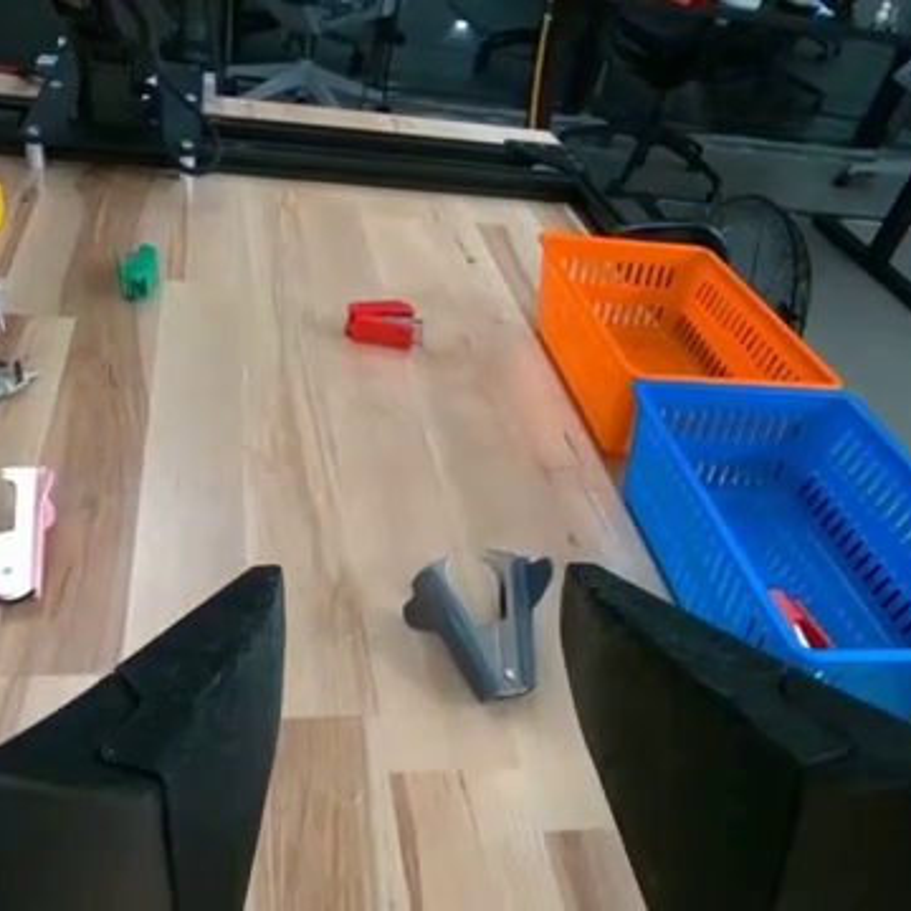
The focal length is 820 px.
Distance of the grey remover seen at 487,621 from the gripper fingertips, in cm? 22.2 cm
